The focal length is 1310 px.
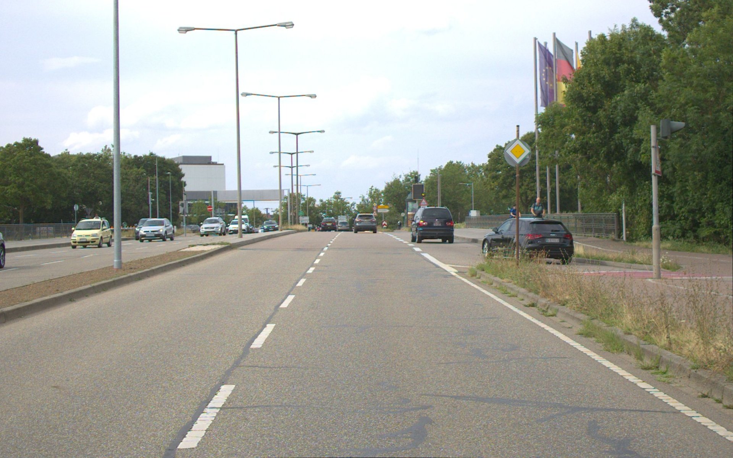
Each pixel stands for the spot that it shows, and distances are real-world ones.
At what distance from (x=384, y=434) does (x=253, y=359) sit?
448cm

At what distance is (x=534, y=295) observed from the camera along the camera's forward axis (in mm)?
21979

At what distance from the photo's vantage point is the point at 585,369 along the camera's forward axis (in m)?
12.7

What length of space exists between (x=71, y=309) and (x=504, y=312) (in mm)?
6492

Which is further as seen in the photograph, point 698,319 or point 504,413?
point 698,319

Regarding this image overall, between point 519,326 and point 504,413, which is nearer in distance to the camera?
point 504,413

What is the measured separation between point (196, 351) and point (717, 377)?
569 centimetres

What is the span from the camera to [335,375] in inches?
479

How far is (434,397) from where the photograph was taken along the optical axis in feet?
35.4

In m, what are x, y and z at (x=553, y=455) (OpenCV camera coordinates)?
(1.21, 1.47, 8.37)

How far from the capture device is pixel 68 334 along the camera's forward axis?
15.9m

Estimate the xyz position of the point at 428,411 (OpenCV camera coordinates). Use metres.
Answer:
(0.50, 1.44, 10.12)

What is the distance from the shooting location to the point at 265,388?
11161mm

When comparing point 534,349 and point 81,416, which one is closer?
point 81,416

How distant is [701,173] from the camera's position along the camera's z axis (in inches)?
1820

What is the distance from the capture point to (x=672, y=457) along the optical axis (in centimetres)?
831

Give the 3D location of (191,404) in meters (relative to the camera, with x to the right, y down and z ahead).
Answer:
(-1.36, 1.42, 10.33)

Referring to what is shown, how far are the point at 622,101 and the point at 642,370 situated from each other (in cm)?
3666

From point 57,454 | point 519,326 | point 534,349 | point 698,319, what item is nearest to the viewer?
point 57,454

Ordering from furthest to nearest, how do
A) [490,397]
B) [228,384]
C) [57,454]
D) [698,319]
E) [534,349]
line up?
[534,349] > [698,319] > [228,384] > [490,397] > [57,454]

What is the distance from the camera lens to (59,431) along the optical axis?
29.9ft

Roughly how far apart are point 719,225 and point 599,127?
7.00 metres

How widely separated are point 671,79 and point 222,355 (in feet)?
108
